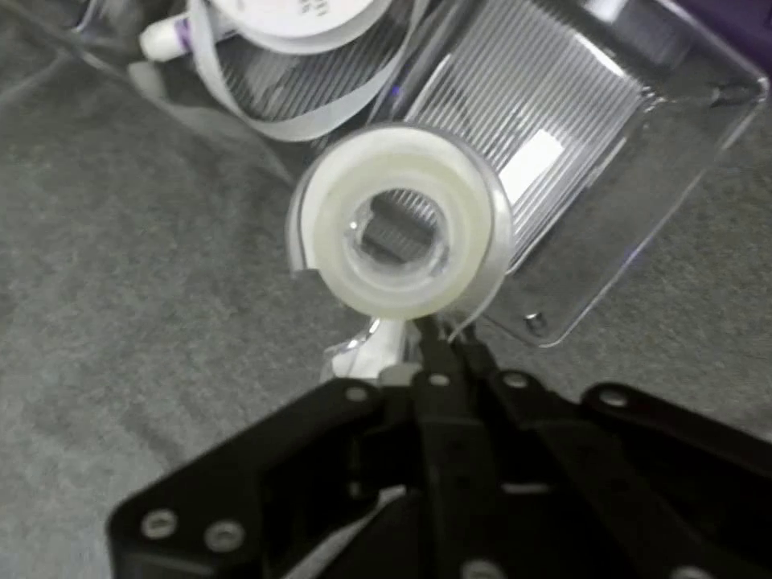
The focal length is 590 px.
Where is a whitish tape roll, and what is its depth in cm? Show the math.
Location: (396, 158)
Edges: (289, 214), (511, 230)
Apparent size = √((511 - 289)² + (230 - 214)²) = 223 px
True size ≈ 6.4 cm
Depth = focal length × true size / apparent size = 590 × 6.4 / 223 = 16.9 cm
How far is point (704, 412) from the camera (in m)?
0.32
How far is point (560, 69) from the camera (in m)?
0.26
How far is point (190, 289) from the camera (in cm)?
30.4
